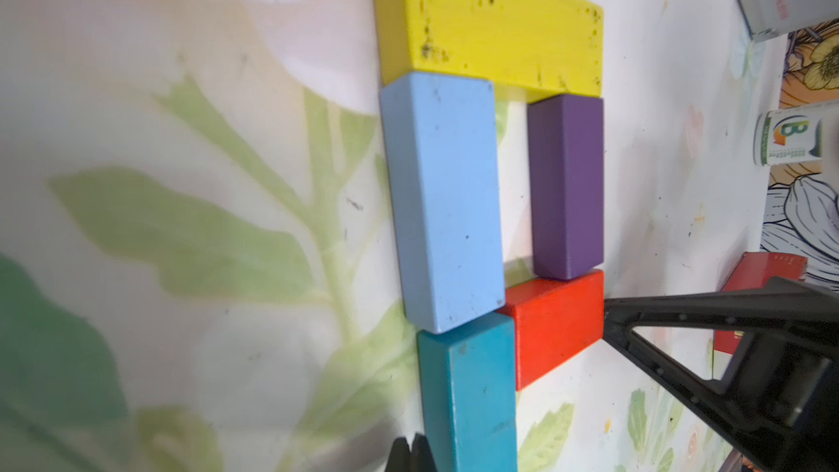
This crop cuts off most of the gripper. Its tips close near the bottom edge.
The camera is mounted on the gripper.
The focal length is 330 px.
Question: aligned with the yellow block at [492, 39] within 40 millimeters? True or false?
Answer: false

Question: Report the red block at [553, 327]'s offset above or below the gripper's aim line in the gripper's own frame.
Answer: 16 millimeters up

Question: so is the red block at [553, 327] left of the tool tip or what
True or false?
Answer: false

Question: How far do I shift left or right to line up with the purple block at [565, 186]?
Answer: 54 millimeters right

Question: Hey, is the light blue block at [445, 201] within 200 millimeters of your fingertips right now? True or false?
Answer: true

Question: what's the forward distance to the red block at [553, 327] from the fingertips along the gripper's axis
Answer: 38 millimeters

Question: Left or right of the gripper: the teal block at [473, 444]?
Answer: right

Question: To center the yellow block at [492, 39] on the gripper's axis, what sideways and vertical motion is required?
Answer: 21 millimeters right, 101 millimeters up

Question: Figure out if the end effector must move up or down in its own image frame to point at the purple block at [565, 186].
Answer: up

